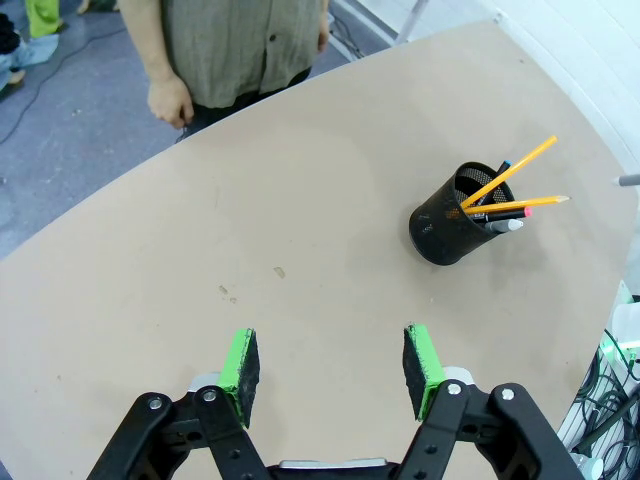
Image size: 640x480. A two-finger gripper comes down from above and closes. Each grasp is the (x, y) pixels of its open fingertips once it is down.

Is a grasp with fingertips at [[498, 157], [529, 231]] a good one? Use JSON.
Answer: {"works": true}

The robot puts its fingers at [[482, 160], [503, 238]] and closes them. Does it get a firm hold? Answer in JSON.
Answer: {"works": true}

